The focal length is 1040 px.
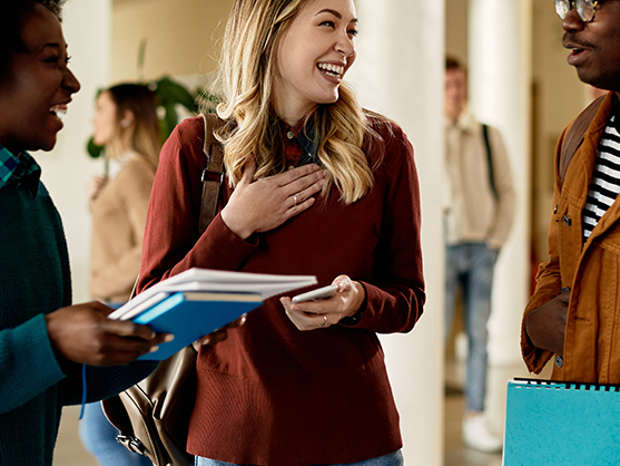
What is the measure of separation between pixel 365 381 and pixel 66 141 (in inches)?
237

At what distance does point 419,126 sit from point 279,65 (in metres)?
2.13

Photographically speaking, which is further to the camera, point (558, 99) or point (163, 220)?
point (558, 99)

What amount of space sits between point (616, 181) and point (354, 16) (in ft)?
2.01

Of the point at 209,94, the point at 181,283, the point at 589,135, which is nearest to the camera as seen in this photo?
the point at 181,283

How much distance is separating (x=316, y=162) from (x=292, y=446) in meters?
0.53

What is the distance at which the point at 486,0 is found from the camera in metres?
8.65

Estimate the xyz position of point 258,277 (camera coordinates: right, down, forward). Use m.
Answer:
(-0.07, 0.06, 1.34)

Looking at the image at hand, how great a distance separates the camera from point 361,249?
77.3 inches

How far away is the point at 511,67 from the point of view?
8.54 metres

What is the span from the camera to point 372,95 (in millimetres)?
4036

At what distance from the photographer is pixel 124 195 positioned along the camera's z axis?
4.04 m

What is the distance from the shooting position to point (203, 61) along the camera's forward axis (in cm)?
1249

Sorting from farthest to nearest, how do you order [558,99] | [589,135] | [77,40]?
1. [558,99]
2. [77,40]
3. [589,135]

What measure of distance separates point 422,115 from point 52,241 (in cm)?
269

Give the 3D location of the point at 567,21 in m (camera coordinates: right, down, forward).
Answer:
(0.41, -0.34, 1.70)

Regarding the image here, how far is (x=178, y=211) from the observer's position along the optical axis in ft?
6.41

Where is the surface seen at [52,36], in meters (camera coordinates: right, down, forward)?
(-0.37, -0.29, 1.48)

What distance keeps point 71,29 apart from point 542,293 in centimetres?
619

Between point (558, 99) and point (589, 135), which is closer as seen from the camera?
point (589, 135)

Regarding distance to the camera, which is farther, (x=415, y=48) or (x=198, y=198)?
(x=415, y=48)

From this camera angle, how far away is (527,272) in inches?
347

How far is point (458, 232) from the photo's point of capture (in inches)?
240
